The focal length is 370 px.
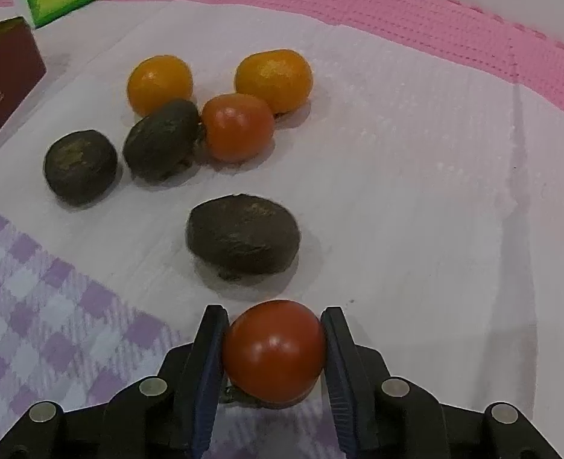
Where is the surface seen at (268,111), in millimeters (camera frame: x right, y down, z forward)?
(-6, -53, 161)

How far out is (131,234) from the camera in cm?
14.9

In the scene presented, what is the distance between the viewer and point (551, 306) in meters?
0.130

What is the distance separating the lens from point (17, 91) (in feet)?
0.667

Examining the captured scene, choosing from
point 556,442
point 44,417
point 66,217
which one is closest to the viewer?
point 44,417

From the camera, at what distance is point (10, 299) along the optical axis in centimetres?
12.7

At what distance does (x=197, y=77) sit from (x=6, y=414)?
0.676 feet

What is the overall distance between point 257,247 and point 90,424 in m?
0.070

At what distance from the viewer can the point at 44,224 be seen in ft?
0.493

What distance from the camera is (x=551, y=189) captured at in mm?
167

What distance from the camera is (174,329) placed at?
0.417 ft

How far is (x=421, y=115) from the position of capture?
0.195 metres

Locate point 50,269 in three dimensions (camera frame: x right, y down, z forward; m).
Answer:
(-0.099, 0.018, 0.137)

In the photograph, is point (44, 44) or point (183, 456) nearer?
point (183, 456)

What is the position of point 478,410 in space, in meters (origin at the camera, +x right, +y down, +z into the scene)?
(0.071, 0.065, 0.109)

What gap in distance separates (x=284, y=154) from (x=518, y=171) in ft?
0.422

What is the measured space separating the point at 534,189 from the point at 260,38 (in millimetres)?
201

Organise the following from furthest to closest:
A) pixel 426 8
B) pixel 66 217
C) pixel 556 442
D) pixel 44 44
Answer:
pixel 426 8, pixel 44 44, pixel 66 217, pixel 556 442

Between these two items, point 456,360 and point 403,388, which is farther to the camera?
point 456,360

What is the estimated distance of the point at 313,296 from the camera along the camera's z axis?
135 mm

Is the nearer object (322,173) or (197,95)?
(322,173)

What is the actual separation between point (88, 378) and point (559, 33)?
0.476 metres

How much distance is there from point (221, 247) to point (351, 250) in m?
0.056
